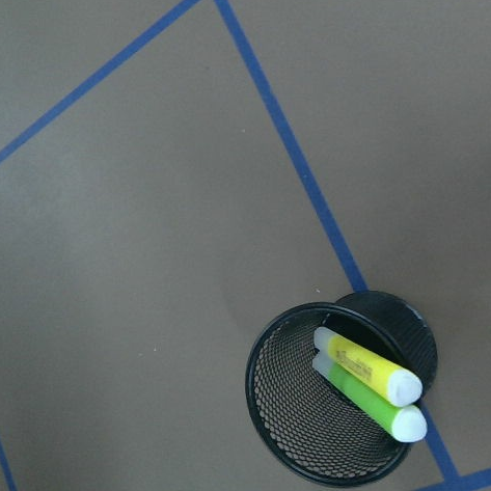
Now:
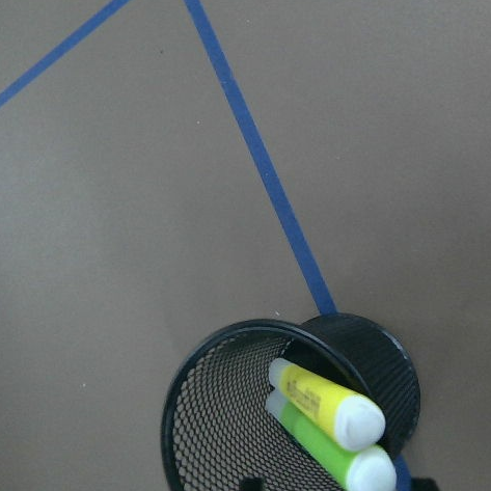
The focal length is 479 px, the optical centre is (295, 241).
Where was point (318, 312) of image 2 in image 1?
[352, 290]
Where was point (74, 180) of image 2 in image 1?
[134, 179]
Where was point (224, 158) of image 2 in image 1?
[268, 161]
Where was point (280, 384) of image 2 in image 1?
[328, 351]
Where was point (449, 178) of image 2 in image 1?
[460, 180]
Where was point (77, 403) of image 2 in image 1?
[148, 366]
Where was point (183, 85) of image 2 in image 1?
[228, 97]
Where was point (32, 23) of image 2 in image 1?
[86, 37]
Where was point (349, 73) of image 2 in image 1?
[374, 89]
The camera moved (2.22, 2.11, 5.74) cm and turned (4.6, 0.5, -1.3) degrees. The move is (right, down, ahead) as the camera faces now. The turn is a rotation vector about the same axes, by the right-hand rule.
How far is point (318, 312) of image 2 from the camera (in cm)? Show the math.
In image 1: (352, 290)
Lens distortion: small
Without the rotation = (352, 290) rotated by (-4.6, -0.5, 1.3) degrees = (347, 330)
Shift in x = 347 - 318 = 29 px
Pixels from centre = 347 - 295 = 52 px
Depth = (focal length * move right - pixels from centre * move ahead) / shift = (479 * 2.22 - 52 * 5.74) / 29 = (1063.38 - 298.48) / 29 = 764.9 / 29 = 26.4 cm
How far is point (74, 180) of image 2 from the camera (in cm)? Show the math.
In image 1: (134, 179)
Lens distortion: small
Without the rotation = (134, 179) rotated by (-4.6, -0.5, 1.3) degrees = (132, 214)
Shift in x = 132 - 74 = 58 px
Pixels from centre = 132 - 295 = -163 px
Depth = (focal length * move right - pixels from centre * move ahead) / shift = (479 * 2.22 - (-163) * 5.74) / 58 = (1063.38 - (-935.62)) / 58 = 1999 / 58 = 34.5 cm
